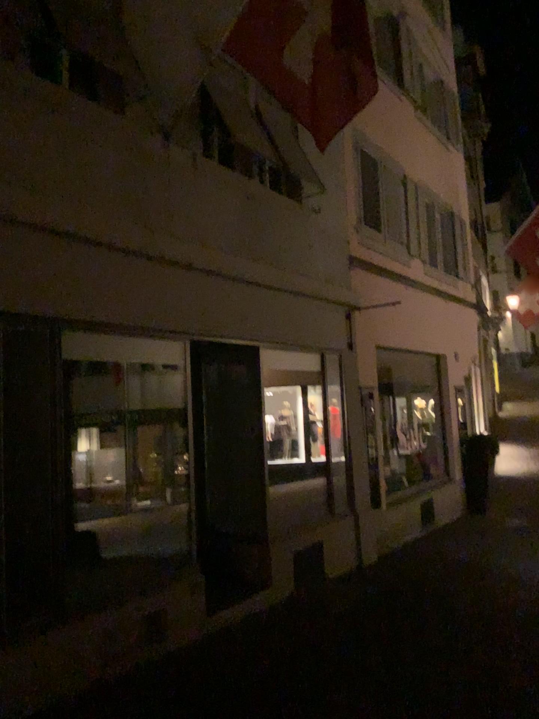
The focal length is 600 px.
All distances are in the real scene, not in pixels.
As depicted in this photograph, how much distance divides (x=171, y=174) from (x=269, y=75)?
1136 millimetres

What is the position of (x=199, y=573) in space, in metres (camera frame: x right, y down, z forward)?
(-0.54, 1.73, 4.68)

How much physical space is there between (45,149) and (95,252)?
724mm

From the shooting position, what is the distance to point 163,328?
4621mm

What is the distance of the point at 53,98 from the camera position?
394 cm

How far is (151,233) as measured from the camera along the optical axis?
15.1 feet

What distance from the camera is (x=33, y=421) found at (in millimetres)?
3621

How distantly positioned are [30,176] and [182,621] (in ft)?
10.8

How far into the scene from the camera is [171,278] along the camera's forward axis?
186 inches

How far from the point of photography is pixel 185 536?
4.67 m

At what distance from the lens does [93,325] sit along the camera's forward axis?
13.4 ft

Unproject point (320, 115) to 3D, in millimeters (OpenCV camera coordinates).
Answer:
(338, -1543, 3900)

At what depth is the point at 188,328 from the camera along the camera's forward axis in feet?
15.9

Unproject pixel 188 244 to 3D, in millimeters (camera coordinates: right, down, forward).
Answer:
(-657, -879, 4895)

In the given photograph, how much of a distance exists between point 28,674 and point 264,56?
14.0ft

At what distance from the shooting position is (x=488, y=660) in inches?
167
